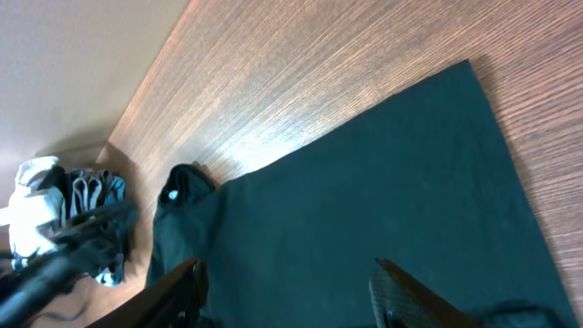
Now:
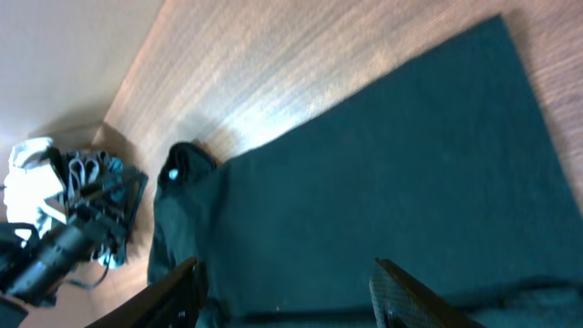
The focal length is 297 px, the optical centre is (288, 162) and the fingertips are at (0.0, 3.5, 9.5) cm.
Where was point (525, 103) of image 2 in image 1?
[493, 138]
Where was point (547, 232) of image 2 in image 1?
[517, 259]
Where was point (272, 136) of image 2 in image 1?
[268, 161]
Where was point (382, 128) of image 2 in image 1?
[368, 157]
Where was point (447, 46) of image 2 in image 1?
[424, 84]
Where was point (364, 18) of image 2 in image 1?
[352, 57]
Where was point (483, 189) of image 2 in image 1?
[460, 217]
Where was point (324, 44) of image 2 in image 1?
[316, 78]
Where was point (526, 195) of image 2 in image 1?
[497, 224]
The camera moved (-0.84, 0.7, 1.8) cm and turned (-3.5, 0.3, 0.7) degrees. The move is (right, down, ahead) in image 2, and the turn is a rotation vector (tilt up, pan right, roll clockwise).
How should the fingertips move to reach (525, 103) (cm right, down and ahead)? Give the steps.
Match in image 1: (493, 138)
Lens distortion: small
Without the rotation = (493, 138) rotated by (3.5, -0.3, -0.7) degrees = (492, 117)
Shift in x = 492 - 525 = -33 px
Pixels from centre = 492 - 288 = 204 px
Depth = (focal length * move right - pixels from centre * move ahead) / shift = (297 * (-0.84) - 204 * 1.8) / (-33) = (-249.48 - 367.2) / (-33) = -616.68 / (-33) = 18.7 cm
Right of the camera: about 15.1 cm
Down from the camera: about -3.8 cm
From the fingertips = (right, down, depth) - fingertips = (15.1, -3.8, 18.7) - (0.0, 3.5, 9.5) = (15.1, -7.3, 9.2) cm
If I closed now, would that point be between the fingertips? no
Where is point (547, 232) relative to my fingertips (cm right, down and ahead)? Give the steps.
Match in image 1: (517, 259)
Lens distortion: small
Without the rotation = (517, 259) rotated by (3.5, -0.3, -0.7) degrees = (512, 236)
Shift in x = 512 - 547 = -35 px
Pixels from centre = 512 - 288 = 224 px
Depth = (focal length * move right - pixels from centre * move ahead) / shift = (297 * (-0.84) - 224 * 1.8) / (-35) = (-249.48 - 403.2) / (-35) = -652.68 / (-35) = 18.6 cm
Right of the camera: about 16.4 cm
Down from the camera: about 4.4 cm
From the fingertips = (right, down, depth) - fingertips = (16.4, 4.4, 18.6) - (0.0, 3.5, 9.5) = (16.4, 0.9, 9.1) cm
If I closed now, would that point be between the fingertips? no
